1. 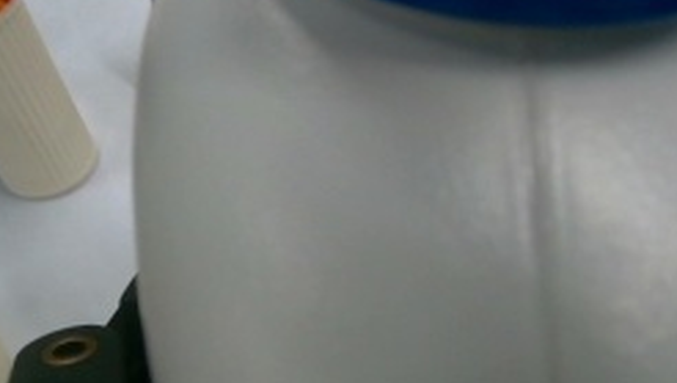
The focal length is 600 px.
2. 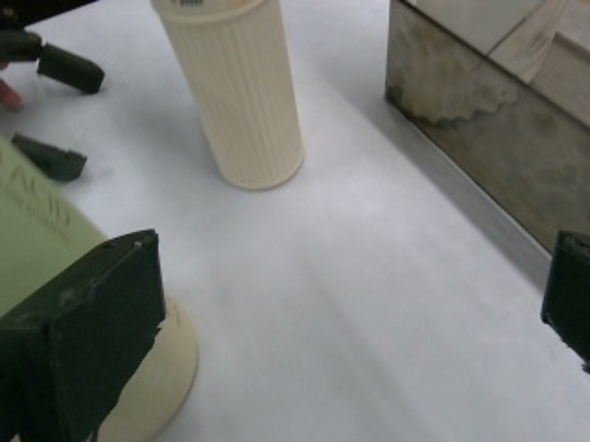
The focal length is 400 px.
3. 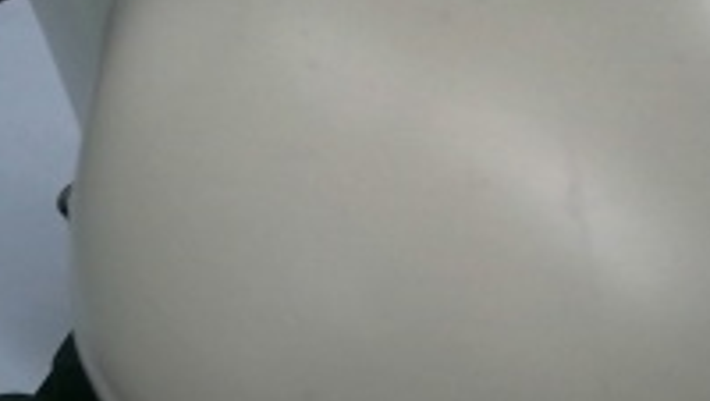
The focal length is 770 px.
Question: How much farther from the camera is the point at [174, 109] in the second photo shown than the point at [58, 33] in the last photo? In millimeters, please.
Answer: 63 millimetres

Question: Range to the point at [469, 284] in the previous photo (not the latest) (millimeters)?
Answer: 201 millimetres

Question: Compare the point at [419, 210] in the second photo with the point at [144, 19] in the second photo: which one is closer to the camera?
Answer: the point at [419, 210] in the second photo

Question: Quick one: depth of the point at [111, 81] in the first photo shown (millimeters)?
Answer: 409 millimetres

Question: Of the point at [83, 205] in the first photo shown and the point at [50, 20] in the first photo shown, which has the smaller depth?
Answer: the point at [83, 205] in the first photo shown

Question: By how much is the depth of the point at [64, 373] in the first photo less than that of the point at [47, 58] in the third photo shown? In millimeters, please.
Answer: 433 millimetres

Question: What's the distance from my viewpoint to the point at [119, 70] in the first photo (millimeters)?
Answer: 417 millimetres

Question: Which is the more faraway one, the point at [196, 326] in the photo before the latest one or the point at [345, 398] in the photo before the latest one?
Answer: the point at [196, 326] in the photo before the latest one

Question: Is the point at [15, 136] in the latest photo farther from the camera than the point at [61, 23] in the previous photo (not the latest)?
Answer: yes

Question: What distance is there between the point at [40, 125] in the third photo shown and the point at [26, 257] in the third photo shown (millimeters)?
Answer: 103 millimetres

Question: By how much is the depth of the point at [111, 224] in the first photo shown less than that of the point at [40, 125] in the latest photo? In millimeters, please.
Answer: 121 millimetres

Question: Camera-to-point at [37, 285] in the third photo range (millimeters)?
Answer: 375 millimetres

